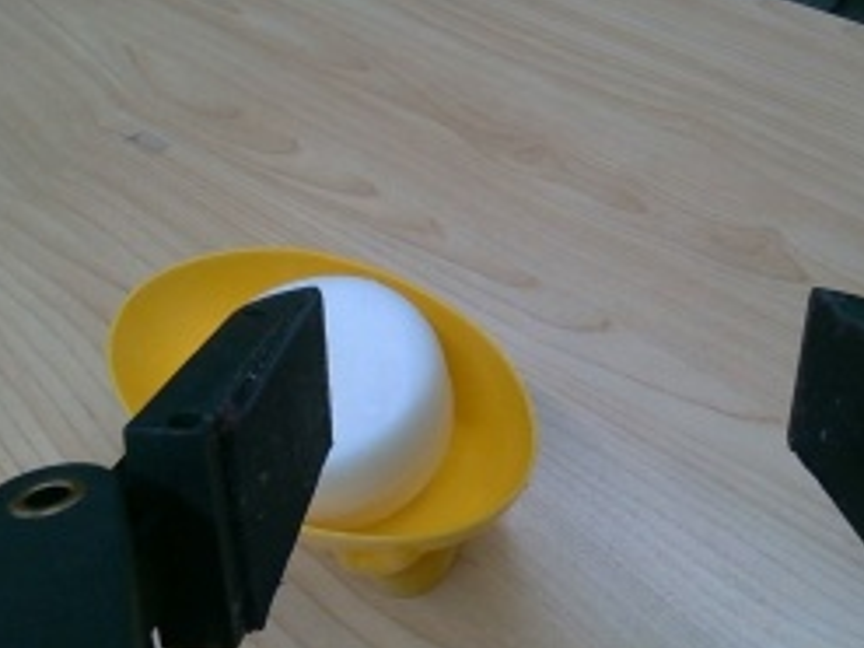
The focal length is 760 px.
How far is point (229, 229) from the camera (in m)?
0.312
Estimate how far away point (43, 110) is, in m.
0.370
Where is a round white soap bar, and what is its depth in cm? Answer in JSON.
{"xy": [390, 373], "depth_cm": 18.6}
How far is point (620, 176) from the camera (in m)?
0.320
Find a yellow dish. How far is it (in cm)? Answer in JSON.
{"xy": [400, 551], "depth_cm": 17.5}
